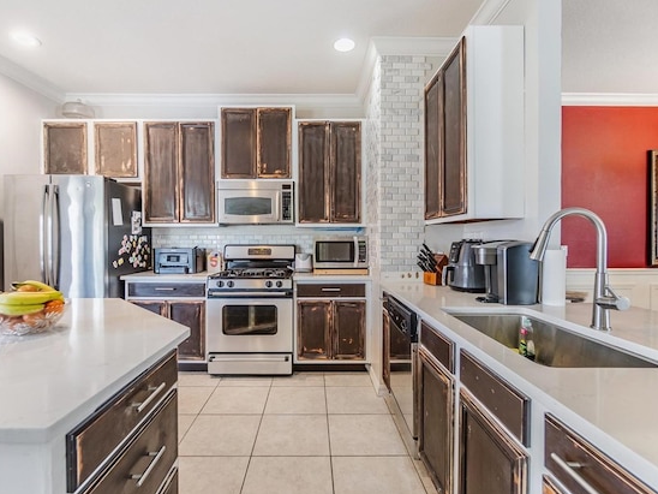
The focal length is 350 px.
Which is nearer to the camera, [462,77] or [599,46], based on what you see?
[462,77]

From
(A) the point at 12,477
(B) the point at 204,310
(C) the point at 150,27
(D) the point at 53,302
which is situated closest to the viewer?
(A) the point at 12,477

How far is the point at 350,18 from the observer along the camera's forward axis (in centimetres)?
256

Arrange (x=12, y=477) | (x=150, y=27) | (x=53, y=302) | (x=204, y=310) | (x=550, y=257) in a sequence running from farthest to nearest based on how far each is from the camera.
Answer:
1. (x=204, y=310)
2. (x=150, y=27)
3. (x=550, y=257)
4. (x=53, y=302)
5. (x=12, y=477)

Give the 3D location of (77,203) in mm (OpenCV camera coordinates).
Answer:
(-2215, -381, 2985)

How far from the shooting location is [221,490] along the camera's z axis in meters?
1.79

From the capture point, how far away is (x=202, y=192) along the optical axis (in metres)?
3.59

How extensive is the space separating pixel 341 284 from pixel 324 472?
1665 mm

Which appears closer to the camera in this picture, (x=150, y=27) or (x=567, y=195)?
(x=150, y=27)

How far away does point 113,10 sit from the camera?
241 cm

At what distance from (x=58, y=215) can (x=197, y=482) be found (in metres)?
2.53

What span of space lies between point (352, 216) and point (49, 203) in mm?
2753

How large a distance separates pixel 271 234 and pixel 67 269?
193cm

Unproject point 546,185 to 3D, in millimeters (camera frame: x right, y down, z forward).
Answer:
(1167, -330, 1923)

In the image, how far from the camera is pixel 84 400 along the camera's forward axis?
28.3 inches

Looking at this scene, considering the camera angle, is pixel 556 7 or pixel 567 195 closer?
pixel 556 7

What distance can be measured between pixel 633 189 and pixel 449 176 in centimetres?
282

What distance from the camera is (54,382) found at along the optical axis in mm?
799

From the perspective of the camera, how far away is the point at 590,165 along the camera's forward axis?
3795 millimetres

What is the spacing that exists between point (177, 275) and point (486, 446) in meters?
3.03

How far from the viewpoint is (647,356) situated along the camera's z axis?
3.75ft

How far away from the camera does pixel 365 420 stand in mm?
2517

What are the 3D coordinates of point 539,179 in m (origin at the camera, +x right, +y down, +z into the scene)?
(1.13, -0.36, 1.93)
